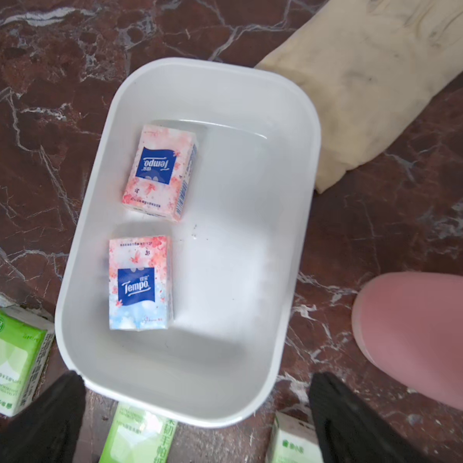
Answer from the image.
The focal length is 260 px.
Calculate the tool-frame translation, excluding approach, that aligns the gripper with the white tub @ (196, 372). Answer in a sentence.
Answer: Aligning the claw with the white tub @ (196, 372) in the gripper's frame takes 0.002 meters left and 0.117 meters down.
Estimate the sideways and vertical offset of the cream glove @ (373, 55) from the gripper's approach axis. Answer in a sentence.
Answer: Aligning the claw with the cream glove @ (373, 55) in the gripper frame takes 0.171 meters right and 0.119 meters up.
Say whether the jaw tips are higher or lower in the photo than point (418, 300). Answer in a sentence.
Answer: In the photo, the jaw tips appear lower than point (418, 300).
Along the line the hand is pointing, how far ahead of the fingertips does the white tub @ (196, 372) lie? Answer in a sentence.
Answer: The approach depth from the fingertips to the white tub @ (196, 372) is about 0.092 meters.
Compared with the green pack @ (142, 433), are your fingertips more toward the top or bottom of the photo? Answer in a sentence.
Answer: The fingertips are closer to the top edge than the green pack @ (142, 433).
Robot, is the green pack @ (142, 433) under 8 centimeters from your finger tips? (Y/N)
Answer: N
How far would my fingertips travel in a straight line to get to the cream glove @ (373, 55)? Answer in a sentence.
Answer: From the end effector fingertips to the cream glove @ (373, 55) it is 0.317 meters.
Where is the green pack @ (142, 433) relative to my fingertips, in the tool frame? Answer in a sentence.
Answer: The fingertips will meet the green pack @ (142, 433) after a gripper-frame move of 0.045 meters left, 0.142 meters down and 0.059 meters forward.
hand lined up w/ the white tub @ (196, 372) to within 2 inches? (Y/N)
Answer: N
